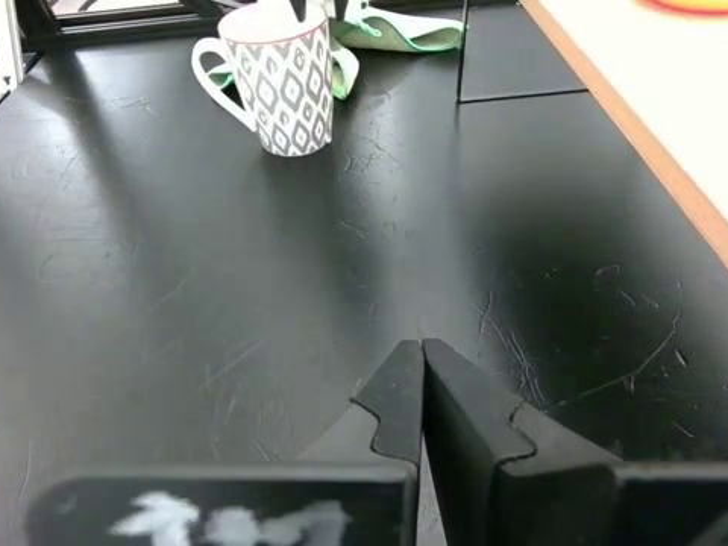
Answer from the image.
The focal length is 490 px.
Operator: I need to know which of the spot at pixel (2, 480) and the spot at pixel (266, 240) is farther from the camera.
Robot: spot at pixel (266, 240)
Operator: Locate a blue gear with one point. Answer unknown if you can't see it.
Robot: unknown
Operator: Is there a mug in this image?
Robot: Yes
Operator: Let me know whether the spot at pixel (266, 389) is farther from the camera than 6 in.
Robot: Yes
